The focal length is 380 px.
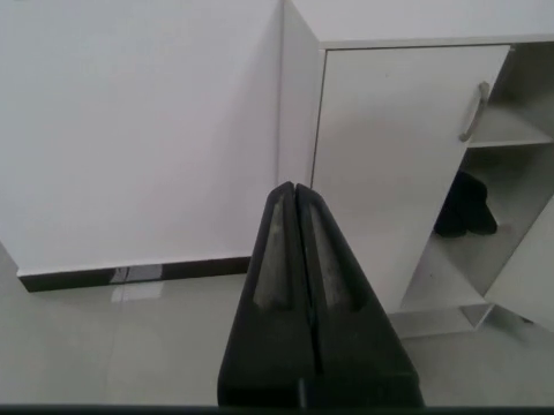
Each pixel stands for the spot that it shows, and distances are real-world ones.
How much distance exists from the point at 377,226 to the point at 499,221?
323 millimetres

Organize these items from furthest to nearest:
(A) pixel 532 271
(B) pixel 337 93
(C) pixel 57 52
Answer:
(A) pixel 532 271, (C) pixel 57 52, (B) pixel 337 93

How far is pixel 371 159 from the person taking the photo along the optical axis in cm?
59.2

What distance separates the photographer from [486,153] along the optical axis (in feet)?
3.042

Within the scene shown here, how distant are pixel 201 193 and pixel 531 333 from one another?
3.325 ft

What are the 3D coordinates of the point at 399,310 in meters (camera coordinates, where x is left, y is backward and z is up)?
(-0.314, -0.962, -0.264)

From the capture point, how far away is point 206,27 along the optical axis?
0.637m

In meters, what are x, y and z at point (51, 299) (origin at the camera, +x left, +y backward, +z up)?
(0.649, -1.041, -0.263)

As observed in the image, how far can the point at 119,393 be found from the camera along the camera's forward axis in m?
0.895

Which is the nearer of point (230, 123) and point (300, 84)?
point (300, 84)

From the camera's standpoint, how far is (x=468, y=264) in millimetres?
1016

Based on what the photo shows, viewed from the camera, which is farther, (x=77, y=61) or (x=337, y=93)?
(x=77, y=61)

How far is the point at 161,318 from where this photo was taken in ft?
3.376

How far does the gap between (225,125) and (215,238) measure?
357mm

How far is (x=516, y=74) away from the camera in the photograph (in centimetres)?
81.7

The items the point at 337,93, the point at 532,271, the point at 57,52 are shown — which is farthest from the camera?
the point at 532,271

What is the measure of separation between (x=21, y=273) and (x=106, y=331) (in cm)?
28.1

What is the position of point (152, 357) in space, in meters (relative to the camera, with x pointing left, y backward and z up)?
(0.325, -0.958, -0.394)

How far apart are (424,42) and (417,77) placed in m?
0.047

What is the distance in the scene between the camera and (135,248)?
996mm

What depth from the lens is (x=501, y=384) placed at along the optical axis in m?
0.988

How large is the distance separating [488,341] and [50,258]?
4.053 ft

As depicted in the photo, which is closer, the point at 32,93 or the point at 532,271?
the point at 32,93
